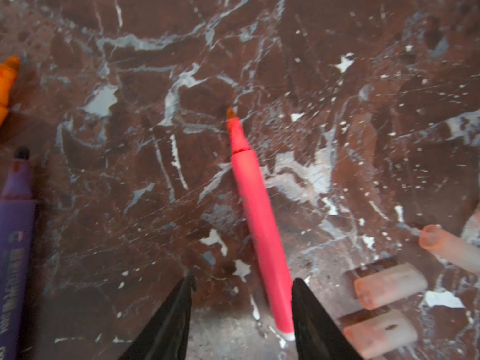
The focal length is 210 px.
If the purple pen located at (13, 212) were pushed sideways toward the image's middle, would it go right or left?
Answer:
right
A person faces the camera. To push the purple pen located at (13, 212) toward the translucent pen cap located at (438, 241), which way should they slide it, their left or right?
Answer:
left
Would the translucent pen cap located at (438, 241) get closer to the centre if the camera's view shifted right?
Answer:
yes
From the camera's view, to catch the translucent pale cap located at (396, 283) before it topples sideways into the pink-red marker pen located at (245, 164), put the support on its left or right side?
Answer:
left
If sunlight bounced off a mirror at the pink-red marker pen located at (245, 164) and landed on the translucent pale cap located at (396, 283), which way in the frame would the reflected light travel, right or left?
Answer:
right
